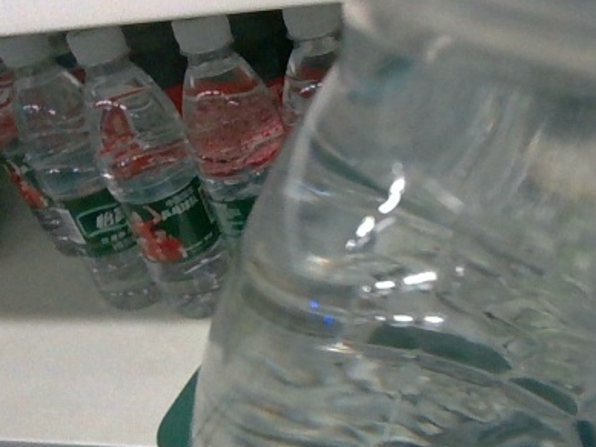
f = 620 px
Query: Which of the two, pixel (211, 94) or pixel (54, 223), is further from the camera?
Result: Pixel (54, 223).
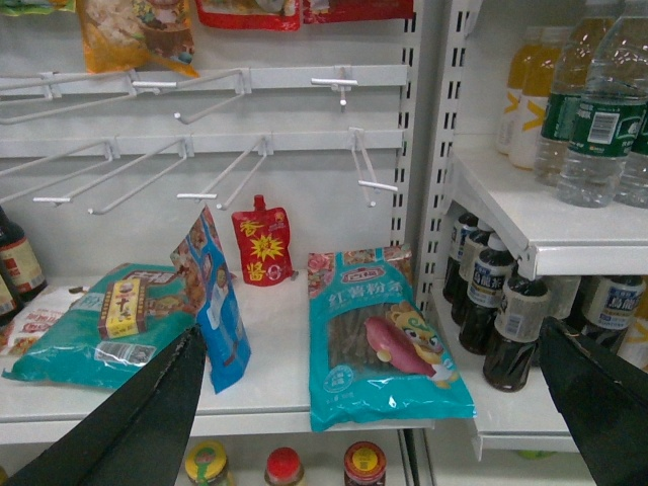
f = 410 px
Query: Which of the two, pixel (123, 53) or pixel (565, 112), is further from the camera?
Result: Pixel (123, 53).
